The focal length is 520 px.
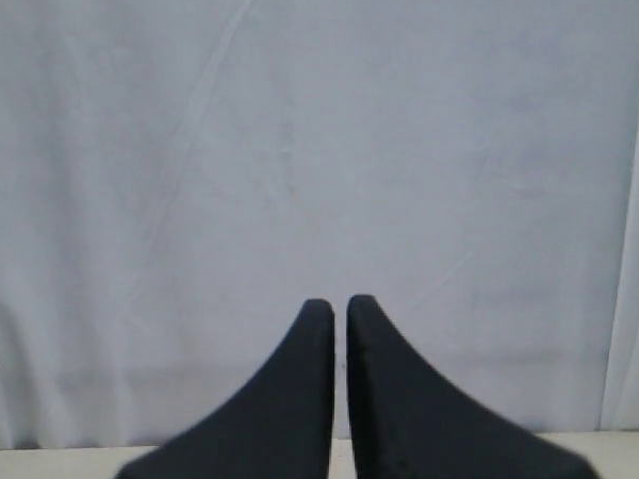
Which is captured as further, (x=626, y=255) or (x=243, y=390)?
(x=626, y=255)

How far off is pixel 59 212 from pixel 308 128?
0.388 meters

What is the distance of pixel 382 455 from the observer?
0.063m

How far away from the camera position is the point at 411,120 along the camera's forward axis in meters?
0.719

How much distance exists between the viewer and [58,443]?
2.822 feet

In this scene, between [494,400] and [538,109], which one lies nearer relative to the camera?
[538,109]

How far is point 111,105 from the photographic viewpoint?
2.403ft

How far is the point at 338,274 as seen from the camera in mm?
782

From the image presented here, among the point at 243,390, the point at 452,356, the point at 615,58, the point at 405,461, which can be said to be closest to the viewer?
the point at 405,461

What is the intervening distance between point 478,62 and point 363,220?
0.266 m

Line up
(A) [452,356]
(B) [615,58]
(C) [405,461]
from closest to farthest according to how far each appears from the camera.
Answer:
(C) [405,461]
(B) [615,58]
(A) [452,356]

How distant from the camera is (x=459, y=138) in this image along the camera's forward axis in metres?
0.723

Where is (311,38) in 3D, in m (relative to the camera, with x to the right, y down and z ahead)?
(-0.011, -0.270, 0.695)

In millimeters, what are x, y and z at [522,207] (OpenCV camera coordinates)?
(286, -46, 743)

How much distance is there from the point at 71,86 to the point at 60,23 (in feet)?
0.273

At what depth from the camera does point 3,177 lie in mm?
767

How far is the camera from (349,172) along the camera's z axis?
74.4 centimetres

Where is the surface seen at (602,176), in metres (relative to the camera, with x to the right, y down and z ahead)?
(0.390, -0.088, 0.727)

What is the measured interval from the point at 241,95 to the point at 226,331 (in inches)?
13.93

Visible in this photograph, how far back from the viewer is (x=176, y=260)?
2.588 feet

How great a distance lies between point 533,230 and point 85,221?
0.649 metres

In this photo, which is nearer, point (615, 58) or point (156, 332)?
point (615, 58)

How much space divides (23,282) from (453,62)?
703mm
